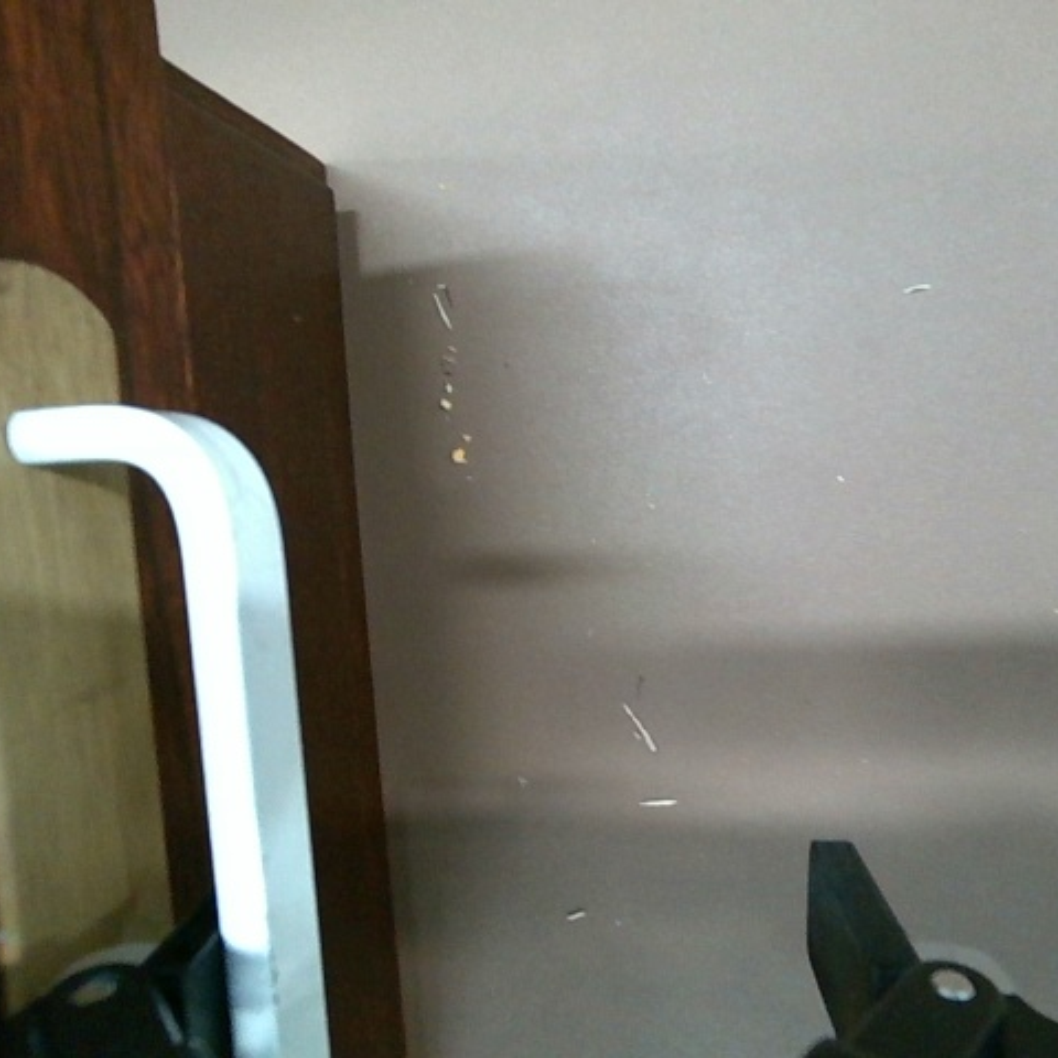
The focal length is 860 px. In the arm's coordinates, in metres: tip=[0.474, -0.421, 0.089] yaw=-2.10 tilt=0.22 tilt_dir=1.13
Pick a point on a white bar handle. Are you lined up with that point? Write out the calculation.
White bar handle: at (212, 479)
Spot straight below the gripper: (648, 709)
Gap right in the image ≈ -0.031 m
Gap up in the image ≈ 0.076 m
Image right, in the arm's axes = (cos(yaw), sin(yaw)) = (cos(-2.10), sin(-2.10)) = (-0.505, -0.863)
Image up, in the arm's axes = (-sin(yaw), cos(yaw)) = (0.863, -0.505)
Move = gap right * image right + gap up * image up = -0.031 * (-0.505, -0.863) + 0.076 * (0.863, -0.505) = (0.081, -0.012) m
Target = tip + move = (0.474, -0.421) + (0.081, -0.012) = (0.555, -0.433) m
Length of the move = sqrt(0.081^2 + (-0.012)^2) = 0.082 m
Lined up (within 0.02 m)? 0.082 >= 0.02, so no
